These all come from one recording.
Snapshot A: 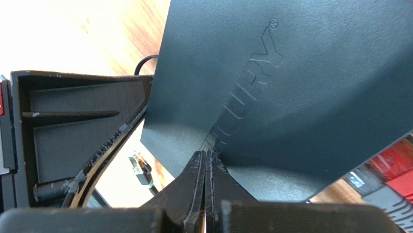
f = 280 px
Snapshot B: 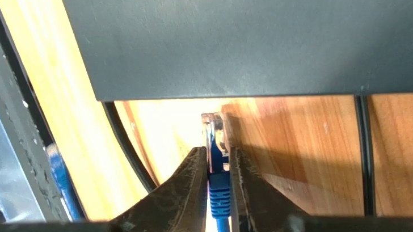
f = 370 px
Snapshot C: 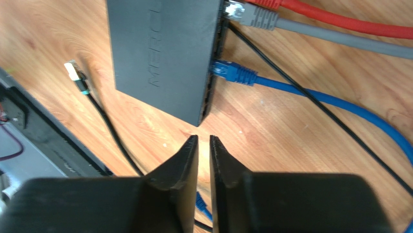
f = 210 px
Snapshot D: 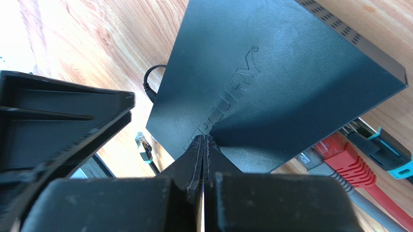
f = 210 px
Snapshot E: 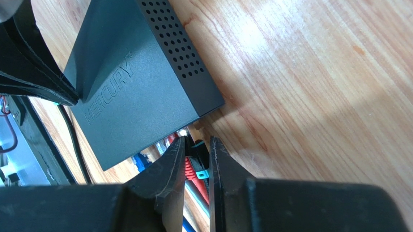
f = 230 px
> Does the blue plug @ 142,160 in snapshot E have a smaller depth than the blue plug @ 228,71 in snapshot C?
no
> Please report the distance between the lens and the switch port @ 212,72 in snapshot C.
about 0.165 m
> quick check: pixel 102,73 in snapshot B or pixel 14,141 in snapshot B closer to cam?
pixel 102,73 in snapshot B
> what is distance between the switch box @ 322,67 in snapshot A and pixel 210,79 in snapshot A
about 0.051 m
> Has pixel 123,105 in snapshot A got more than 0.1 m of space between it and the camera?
yes
